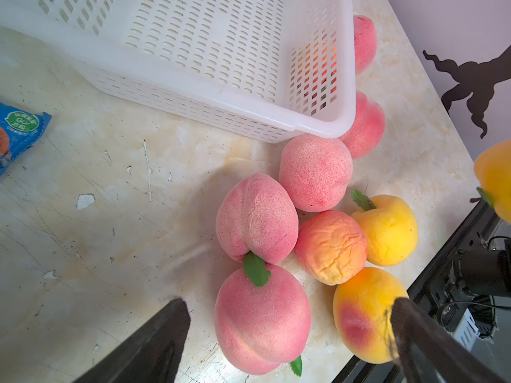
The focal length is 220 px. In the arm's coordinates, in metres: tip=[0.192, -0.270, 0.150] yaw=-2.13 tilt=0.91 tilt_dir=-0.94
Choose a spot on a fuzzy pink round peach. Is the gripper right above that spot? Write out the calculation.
Fuzzy pink round peach: pixel (257, 216)
Where the gripper would land: (244, 297)
Error right in the picture ≈ 0.006 m
Error up in the picture ≈ 0.054 m
Picture right, in the arm's axes = (cos(yaw), sin(yaw)) = (cos(-2.13), sin(-2.13)) = (-0.531, -0.848)
Picture up, in the arm's axes = (-sin(yaw), cos(yaw)) = (0.848, -0.531)
Move = error right × picture right + error up × picture up = 0.006 × (-0.531, -0.848) + 0.054 × (0.848, -0.531) = (0.043, -0.034) m
Goal = tip + move = (0.192, -0.270) + (0.043, -0.034) = (0.235, -0.304) m
Length of the move = √(0.043² + (-0.034)²) = 0.055 m
Lined up (within 0.02 m)? 0.055 ≥ 0.02, so no
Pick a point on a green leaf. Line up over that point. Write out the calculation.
Green leaf: pixel (257, 273)
Where the gripper would land: (244, 297)
Error right in the picture ≈ 0.008 m
Error up in the picture ≈ 0.015 m
Picture right, in the arm's axes = (cos(yaw), sin(yaw)) = (cos(-2.13), sin(-2.13)) = (-0.531, -0.848)
Picture up, in the arm's axes = (-sin(yaw), cos(yaw)) = (0.848, -0.531)
Move = error right × picture right + error up × picture up = 0.008 × (-0.531, -0.848) + 0.015 × (0.848, -0.531) = (0.008, -0.015) m
Goal = tip + move = (0.192, -0.270) + (0.008, -0.015) = (0.200, -0.285) m
Length of the move = √(0.008² + (-0.015)²) = 0.017 m
Lined up already (within 0.02 m)? 0.017 < 0.02, so yes
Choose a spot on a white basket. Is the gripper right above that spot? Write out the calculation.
White basket: pixel (236, 64)
Where the gripper would land: (244, 297)
Error right in the picture ≈ -0.013 m
Error up in the picture ≈ 0.250 m
Picture right, in the arm's axes = (cos(yaw), sin(yaw)) = (cos(-2.13), sin(-2.13)) = (-0.531, -0.848)
Picture up, in the arm's axes = (-sin(yaw), cos(yaw)) = (0.848, -0.531)
Move = error right × picture right + error up × picture up = -0.013 × (-0.531, -0.848) + 0.250 × (0.848, -0.531) = (0.219, -0.122) m
Goal = tip + move = (0.192, -0.270) + (0.219, -0.122) = (0.411, -0.392) m
Length of the move = √(0.219² + (-0.122)²) = 0.251 m
Lined up (within 0.02 m)? 0.251 ≥ 0.02, so no
